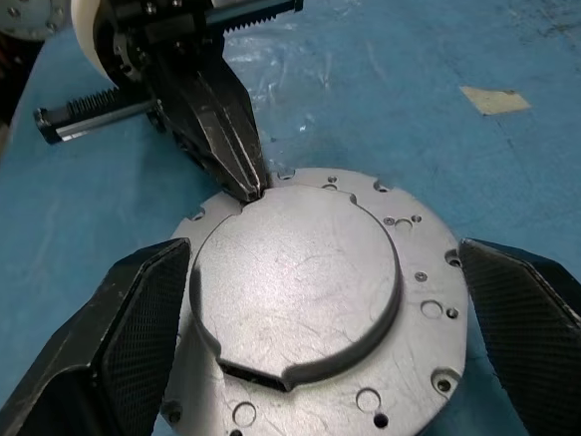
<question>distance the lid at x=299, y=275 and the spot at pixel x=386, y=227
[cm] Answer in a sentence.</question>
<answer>My estimate is 3.0 cm.</answer>
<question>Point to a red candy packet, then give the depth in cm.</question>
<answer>This image doesn't seem to have a red candy packet in it.</answer>
